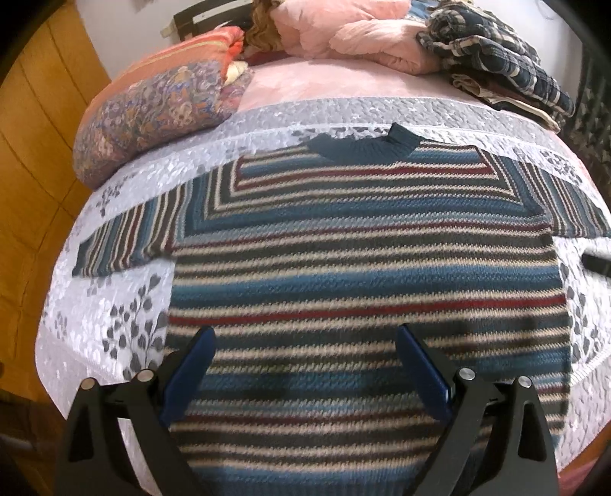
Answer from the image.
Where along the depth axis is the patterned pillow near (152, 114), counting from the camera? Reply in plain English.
It's 0.393 meters away.
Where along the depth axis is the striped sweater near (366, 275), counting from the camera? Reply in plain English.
It's 0.237 meters away.
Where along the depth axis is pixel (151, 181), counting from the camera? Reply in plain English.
It's 0.422 meters away.
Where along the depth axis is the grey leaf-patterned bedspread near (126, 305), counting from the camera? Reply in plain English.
It's 0.276 meters away.
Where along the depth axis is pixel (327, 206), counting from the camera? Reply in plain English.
It's 0.288 meters away.
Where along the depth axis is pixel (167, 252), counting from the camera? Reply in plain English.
It's 0.278 meters away.
